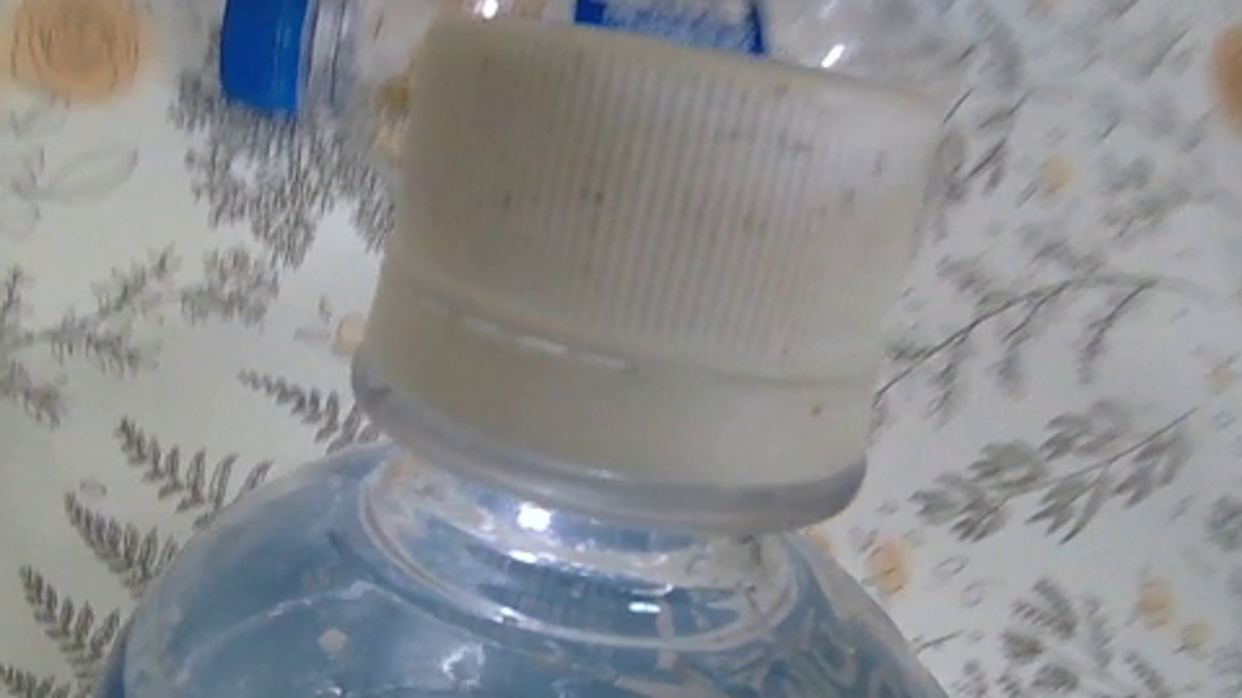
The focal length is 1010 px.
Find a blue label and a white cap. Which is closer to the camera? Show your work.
Blue label: at (678, 16), depth ≈ 20.5 cm
White cap: at (654, 242), depth ≈ 6.3 cm
Comparison: 6.3 < 20.5
Answer: white cap
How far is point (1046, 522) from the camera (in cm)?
29.8
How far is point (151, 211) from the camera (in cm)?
22.9
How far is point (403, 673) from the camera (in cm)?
6.7
